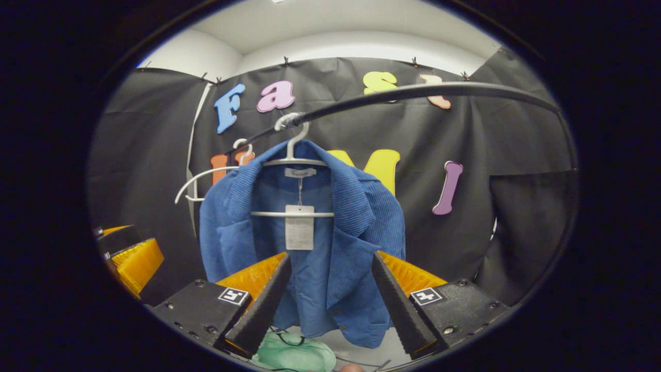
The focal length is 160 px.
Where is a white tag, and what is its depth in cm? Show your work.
Location: (297, 173)
Endpoints: (284, 173), (316, 173)
Apparent size = 316 - 284 = 32 px
True size ~ 5.6 cm
Depth = focal length * true size / apparent size = 160 * 5.6 / 32 = 28.0 cm
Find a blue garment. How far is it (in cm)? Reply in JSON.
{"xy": [331, 300], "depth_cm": 27.3}
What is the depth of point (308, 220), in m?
0.290
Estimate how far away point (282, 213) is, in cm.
28.0
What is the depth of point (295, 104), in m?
0.734
